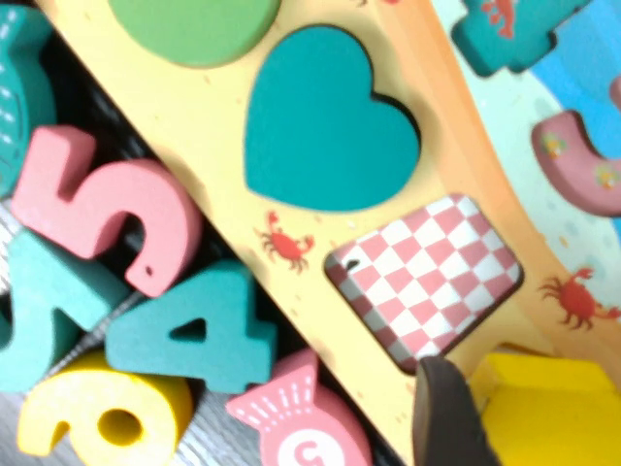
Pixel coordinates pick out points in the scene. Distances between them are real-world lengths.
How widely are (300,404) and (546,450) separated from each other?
0.165 feet

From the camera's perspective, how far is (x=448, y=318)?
0.132 meters

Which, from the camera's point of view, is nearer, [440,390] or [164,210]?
[440,390]

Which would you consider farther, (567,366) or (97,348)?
(97,348)

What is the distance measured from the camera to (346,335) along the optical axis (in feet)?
0.430

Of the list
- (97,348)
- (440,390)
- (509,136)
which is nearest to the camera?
(440,390)

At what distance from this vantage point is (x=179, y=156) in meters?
0.126

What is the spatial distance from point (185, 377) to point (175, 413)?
0.012m

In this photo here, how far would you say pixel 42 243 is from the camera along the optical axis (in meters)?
0.127

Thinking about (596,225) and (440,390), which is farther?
(596,225)

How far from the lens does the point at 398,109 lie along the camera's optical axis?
0.386ft

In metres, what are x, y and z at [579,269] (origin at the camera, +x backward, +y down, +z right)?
(-0.123, 0.006, 0.057)

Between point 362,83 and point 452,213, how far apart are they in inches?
1.38

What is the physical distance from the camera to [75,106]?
0.434 feet

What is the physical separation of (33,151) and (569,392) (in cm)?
11.6

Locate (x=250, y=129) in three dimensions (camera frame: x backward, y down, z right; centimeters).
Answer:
(-11.7, -2.2, -1.0)

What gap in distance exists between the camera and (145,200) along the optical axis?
122 millimetres

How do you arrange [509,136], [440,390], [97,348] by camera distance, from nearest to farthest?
[440,390] < [509,136] < [97,348]

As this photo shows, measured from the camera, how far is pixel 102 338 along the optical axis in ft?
0.468

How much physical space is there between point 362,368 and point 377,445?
2.4cm

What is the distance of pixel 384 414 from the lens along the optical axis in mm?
135

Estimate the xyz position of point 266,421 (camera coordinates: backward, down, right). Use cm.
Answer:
(-13.2, 4.1, -0.8)

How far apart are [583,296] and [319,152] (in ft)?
0.207
